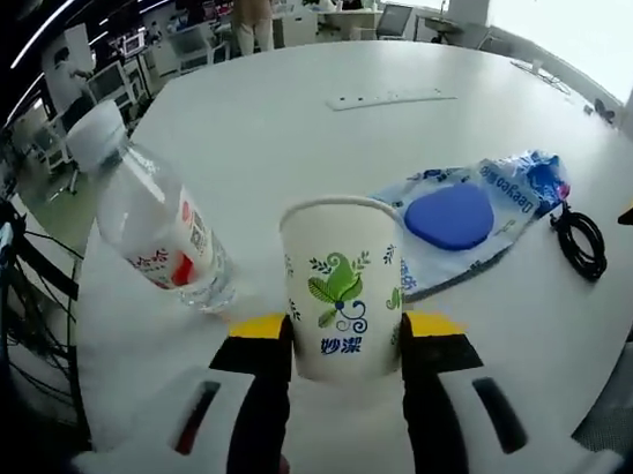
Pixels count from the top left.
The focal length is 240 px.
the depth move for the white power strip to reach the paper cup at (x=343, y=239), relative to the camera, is closer
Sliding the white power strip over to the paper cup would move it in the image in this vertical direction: down.
